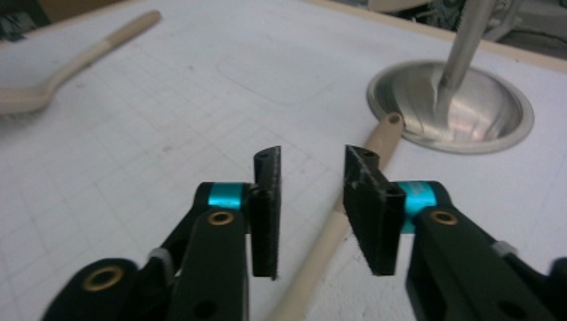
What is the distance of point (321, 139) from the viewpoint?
10.27 inches

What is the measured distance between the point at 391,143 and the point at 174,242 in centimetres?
19.8

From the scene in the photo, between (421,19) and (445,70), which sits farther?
(421,19)

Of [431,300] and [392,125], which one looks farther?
[392,125]

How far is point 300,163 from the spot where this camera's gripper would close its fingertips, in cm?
13.1

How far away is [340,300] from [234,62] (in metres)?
0.300

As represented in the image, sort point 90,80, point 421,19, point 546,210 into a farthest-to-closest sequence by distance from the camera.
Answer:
1. point 421,19
2. point 90,80
3. point 546,210

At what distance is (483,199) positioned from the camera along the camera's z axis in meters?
0.208

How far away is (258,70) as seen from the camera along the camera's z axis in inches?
13.74

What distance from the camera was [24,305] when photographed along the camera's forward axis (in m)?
0.180

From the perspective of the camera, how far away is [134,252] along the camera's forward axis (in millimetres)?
199

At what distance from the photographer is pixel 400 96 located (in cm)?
28.7

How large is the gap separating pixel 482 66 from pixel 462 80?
8.8cm

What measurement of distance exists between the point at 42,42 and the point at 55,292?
0.456 meters

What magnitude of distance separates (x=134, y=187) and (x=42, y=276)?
8.1 cm

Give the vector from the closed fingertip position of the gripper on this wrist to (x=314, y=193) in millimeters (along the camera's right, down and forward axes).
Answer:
(15, 19, 110)

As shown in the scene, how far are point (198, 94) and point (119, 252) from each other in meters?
0.186

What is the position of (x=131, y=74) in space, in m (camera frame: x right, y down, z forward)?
(-0.193, -0.108, 0.367)

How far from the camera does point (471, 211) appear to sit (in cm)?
20.2

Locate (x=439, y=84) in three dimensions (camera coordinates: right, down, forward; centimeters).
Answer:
(15.1, -7.3, 28.1)

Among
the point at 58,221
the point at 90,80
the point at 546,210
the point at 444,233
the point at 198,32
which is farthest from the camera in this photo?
the point at 198,32

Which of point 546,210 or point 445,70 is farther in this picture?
point 445,70

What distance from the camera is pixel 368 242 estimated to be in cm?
8.1

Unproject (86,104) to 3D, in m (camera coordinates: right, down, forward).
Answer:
(-0.224, -0.062, 0.327)

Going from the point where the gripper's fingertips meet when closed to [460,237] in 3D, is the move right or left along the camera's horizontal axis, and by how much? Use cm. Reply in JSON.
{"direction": "right", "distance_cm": 2.8}

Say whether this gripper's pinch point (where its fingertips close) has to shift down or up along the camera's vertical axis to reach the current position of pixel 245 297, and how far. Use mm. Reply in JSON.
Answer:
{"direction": "down", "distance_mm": 18}

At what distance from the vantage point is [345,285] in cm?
17.5
